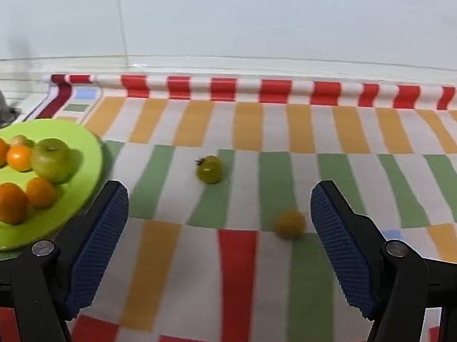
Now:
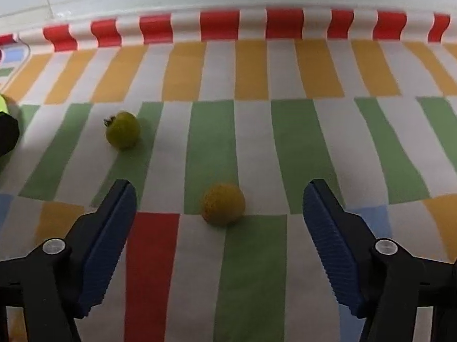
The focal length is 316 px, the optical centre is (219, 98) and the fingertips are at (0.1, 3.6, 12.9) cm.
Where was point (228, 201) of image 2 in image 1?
[294, 223]
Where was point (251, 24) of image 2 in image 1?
[299, 92]
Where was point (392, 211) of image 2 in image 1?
[403, 233]
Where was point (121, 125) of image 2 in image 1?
[211, 166]
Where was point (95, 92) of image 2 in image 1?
[175, 137]
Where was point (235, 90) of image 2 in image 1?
[289, 144]
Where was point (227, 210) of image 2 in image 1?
[293, 229]
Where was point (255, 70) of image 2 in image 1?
[303, 129]
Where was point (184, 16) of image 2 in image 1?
[247, 81]
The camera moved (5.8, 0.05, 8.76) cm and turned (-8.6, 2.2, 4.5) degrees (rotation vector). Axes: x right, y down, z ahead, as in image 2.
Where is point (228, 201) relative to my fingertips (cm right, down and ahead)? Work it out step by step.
Match in image 1: (294, 223)
Lens distortion: too large to triangulate
Estimated depth ≈ 18.0 cm
Right of the camera ≈ 0.6 cm
Down from the camera ≈ 6.1 cm
Offset = (right, down, depth) − fingertips = (0.6, 6.1, 18.0) − (0.1, 3.6, 12.9) = (0.5, 2.5, 5.1) cm
Would the fingertips close on that exact spot? no
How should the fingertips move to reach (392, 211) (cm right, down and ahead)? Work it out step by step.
Match in image 1: (403, 233)
Lens distortion: too large to triangulate
Estimated depth ≈ 18.1 cm
Right of the camera ≈ 11.7 cm
Down from the camera ≈ 7.6 cm
Offset = (right, down, depth) − fingertips = (11.7, 7.6, 18.1) − (0.1, 3.6, 12.9) = (11.6, 4.0, 5.2) cm
Would the fingertips close on that exact spot? no
